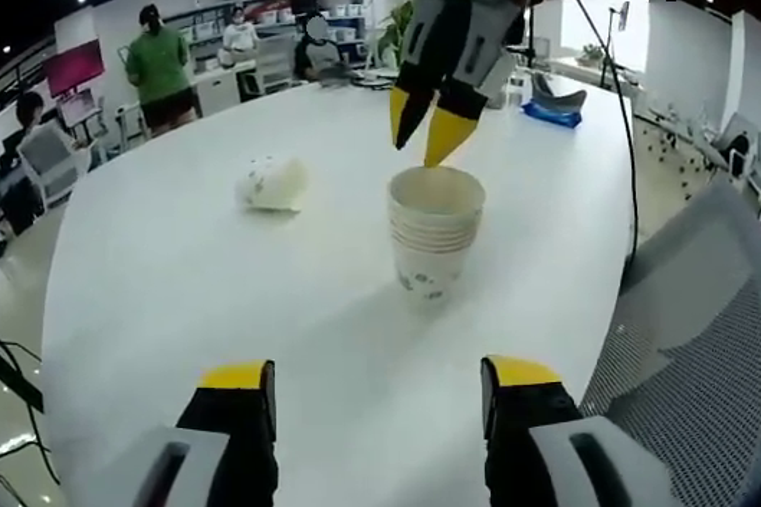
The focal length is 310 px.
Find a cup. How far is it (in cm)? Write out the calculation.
Pixel: (435, 203)
Edge pixels: (392, 236), (475, 236)
Span in pixels = 475 - 392 = 83 px
Real span ≈ 6.3 cm
Depth = focal length × real span / span in pixels = 310 × 6.3 / 83 = 23.5 cm
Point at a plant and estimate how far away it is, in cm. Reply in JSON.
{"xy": [400, 16], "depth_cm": 75.4}
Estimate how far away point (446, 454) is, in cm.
16.6
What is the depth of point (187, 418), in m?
0.06
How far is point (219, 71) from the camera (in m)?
2.48
